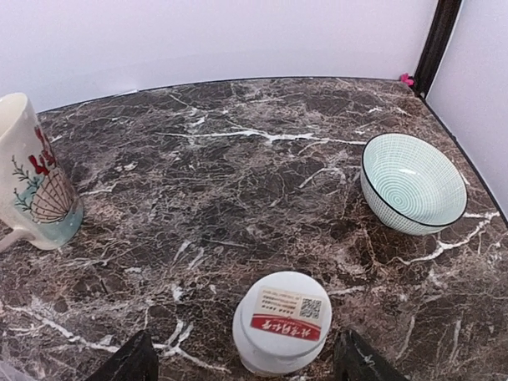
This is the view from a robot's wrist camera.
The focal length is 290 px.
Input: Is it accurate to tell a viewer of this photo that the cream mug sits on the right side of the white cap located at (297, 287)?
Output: No.
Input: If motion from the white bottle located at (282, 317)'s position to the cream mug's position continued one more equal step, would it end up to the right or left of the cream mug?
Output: Left.
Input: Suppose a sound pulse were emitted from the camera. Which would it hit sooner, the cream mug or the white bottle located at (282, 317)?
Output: The white bottle.
